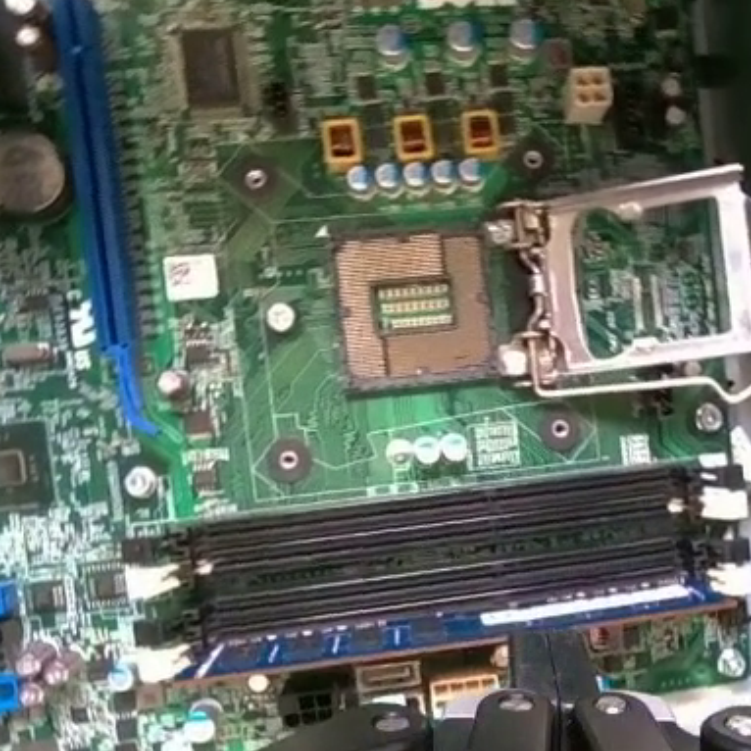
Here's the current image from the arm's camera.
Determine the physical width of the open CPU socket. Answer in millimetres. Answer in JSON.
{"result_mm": 39}
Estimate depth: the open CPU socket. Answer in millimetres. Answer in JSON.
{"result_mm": 209}
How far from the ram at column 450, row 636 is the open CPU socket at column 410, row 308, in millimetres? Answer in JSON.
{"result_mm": 87}
